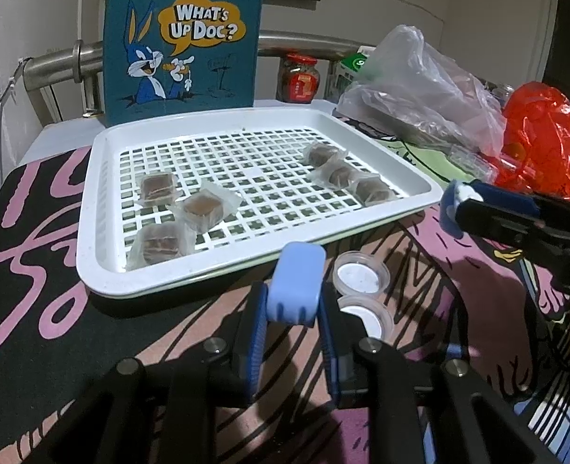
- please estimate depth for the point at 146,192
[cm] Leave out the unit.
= 21.2
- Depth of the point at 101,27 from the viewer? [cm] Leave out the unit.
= 95.7
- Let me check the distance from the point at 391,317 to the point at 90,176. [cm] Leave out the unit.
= 26.1
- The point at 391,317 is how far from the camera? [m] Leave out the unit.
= 0.180
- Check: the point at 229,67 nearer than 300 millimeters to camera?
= Nope.
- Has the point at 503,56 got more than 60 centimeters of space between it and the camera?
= Yep.
